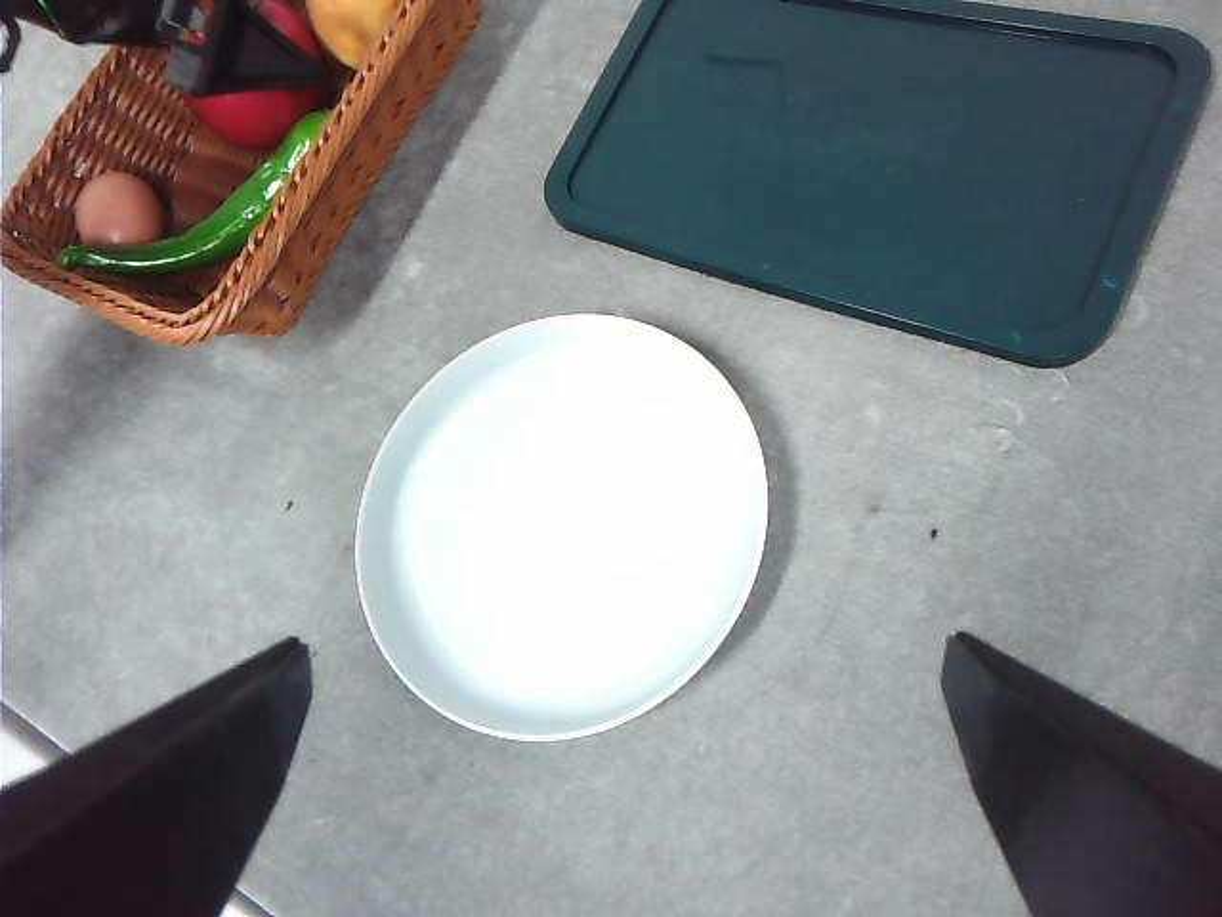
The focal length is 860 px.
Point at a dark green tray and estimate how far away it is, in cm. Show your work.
Location: (948, 170)
Opposite edges: (609, 62), (1157, 212)
Apparent span = √((1157 − 609)² + (212 − 62)²) = 568 px
Real span ≈ 27.4 cm
Distance = focal length × real span / apparent span = 860 × 27.4 / 568 = 41.5 cm
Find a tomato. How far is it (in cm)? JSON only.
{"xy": [252, 119], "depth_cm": 46.8}
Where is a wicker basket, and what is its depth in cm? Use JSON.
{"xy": [128, 123], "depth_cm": 50.2}
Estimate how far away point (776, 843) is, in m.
0.319
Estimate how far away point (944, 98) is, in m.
0.398
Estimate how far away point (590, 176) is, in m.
0.444
